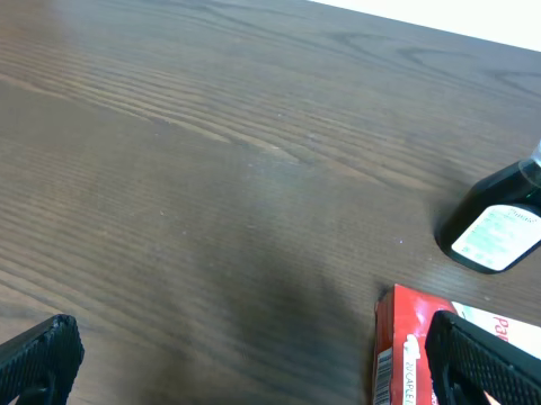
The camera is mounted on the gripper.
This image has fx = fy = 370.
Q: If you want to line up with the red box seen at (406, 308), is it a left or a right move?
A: Right
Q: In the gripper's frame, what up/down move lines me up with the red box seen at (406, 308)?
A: 72 mm down
